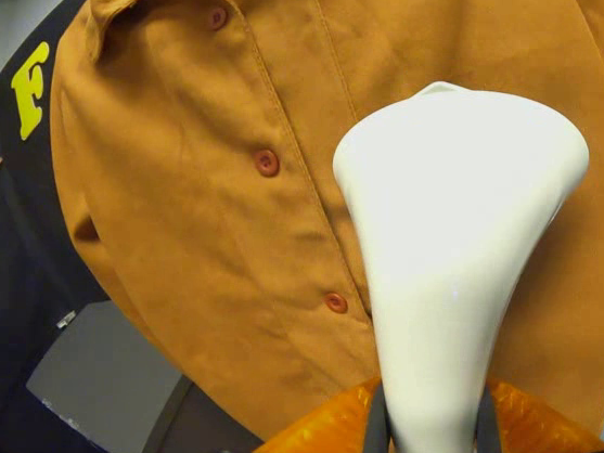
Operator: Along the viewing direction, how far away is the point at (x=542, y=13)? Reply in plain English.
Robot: The depth of the point at (x=542, y=13) is 11 centimeters.
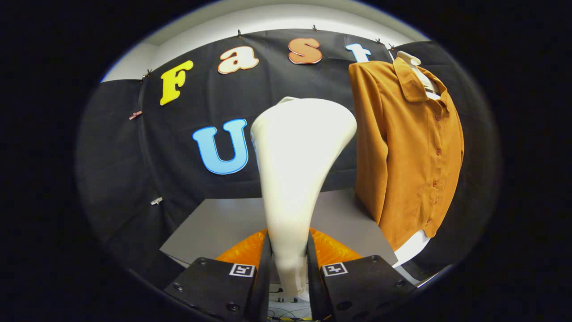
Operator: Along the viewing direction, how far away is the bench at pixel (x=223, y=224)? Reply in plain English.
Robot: The depth of the bench at pixel (x=223, y=224) is 34 centimeters.
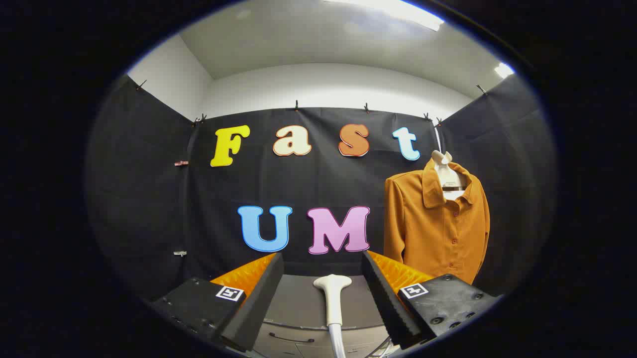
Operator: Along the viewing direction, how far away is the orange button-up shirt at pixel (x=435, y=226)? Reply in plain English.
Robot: The depth of the orange button-up shirt at pixel (x=435, y=226) is 36 centimeters.
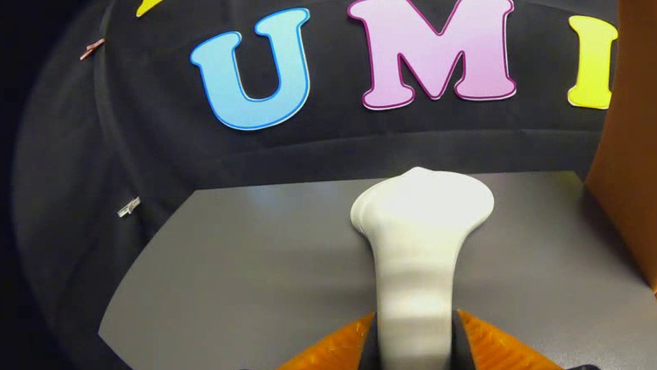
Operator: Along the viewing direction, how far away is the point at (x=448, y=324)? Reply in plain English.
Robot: The depth of the point at (x=448, y=324) is 11 centimeters.
